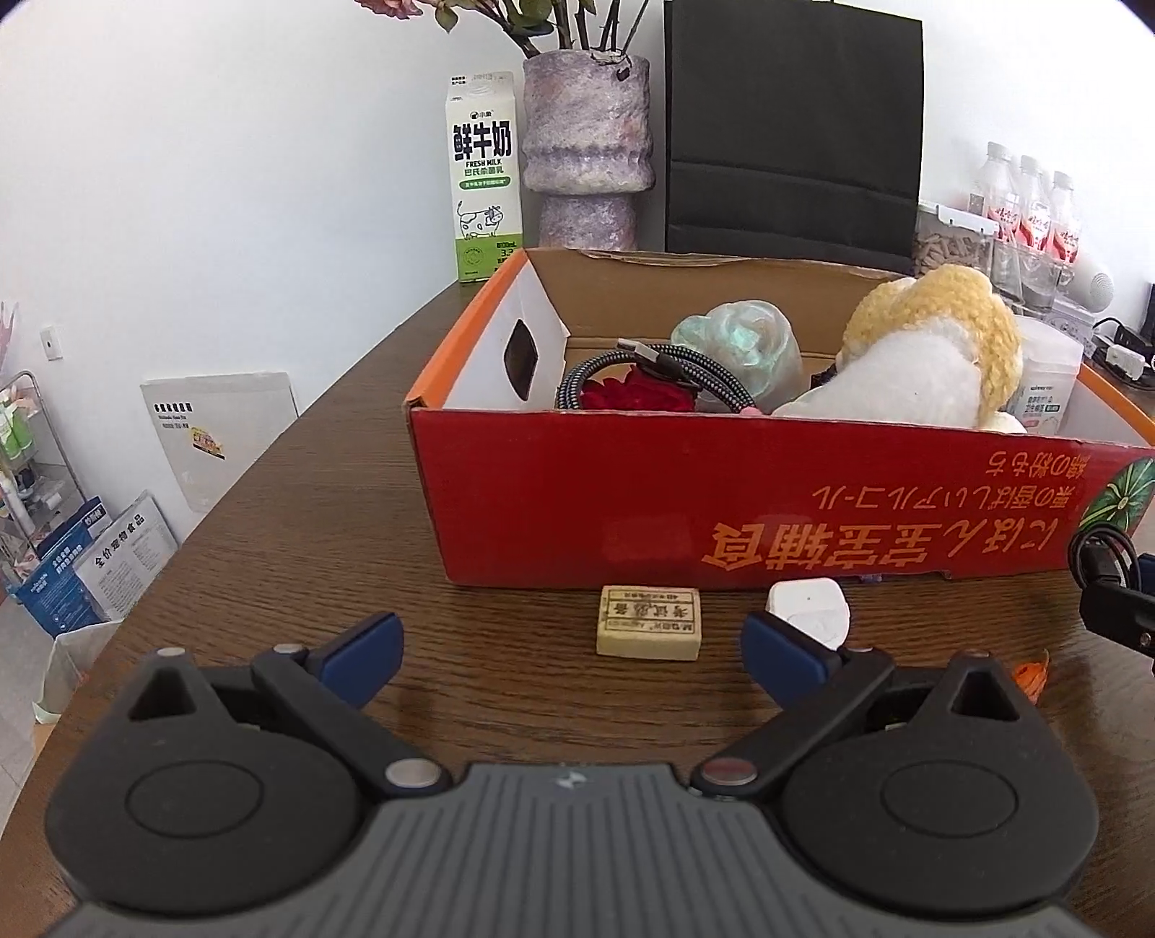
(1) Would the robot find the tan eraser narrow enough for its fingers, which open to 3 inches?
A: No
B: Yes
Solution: B: Yes
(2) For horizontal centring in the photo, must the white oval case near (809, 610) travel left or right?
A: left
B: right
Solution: A: left
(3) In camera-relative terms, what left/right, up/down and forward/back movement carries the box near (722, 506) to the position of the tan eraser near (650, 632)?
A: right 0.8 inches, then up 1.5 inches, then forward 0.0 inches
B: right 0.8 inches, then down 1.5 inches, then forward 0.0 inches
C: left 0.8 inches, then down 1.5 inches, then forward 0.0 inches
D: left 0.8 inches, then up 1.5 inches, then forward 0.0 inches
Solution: C: left 0.8 inches, then down 1.5 inches, then forward 0.0 inches
